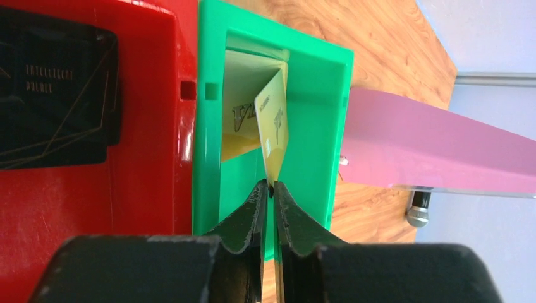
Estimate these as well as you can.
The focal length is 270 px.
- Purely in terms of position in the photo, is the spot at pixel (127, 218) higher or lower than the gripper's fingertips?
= lower
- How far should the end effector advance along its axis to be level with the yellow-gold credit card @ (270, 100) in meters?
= 0.050
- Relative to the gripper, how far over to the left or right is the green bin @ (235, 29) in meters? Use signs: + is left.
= +0.014
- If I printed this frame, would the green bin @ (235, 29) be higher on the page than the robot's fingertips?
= yes
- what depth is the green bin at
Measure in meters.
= 0.112
